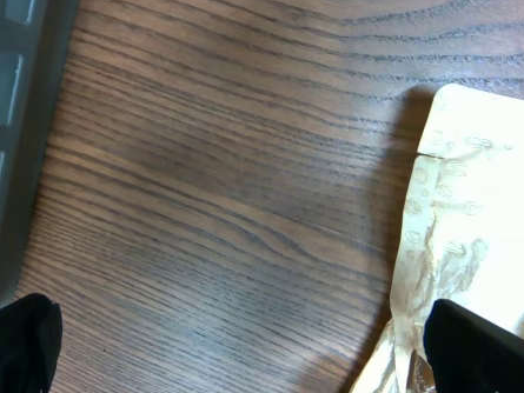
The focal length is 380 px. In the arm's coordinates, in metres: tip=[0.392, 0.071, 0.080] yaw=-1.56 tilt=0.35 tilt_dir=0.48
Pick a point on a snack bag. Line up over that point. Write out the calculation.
Snack bag: at (506, 247)
Spot straight below the gripper: (265, 229)
Offset right in the image ≈ 0.082 m
Offset up in the image ≈ 0.009 m, ignoring height (the point only appears below the landing spot because of the viewpoint)
Image right, in the arm's axes = (cos(yaw), sin(yaw)) = (cos(-1.56), sin(-1.56)) = (0.011, -1.000)
Image up, in the arm's axes = (-sin(yaw), cos(yaw)) = (1.000, 0.011)
Move = offset right · image right + offset up · image up = 0.082 · (0.011, -1.000) + 0.009 · (1.000, 0.011) = (0.010, -0.082) m
Target = tip + move = (0.392, 0.071) + (0.010, -0.082) = (0.402, -0.011) m
Distance to move = √(0.010² + (-0.082)²) = 0.083 m
Lined up to begin with (within 0.02 m)? 0.083 ≥ 0.02, so no
